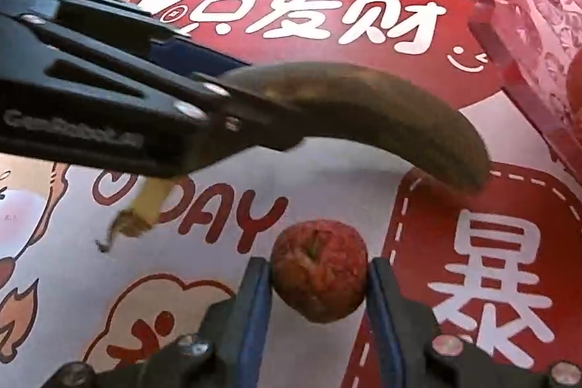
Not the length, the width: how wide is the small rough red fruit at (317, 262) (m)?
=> 0.03 m
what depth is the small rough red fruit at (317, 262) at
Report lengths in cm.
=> 11 cm
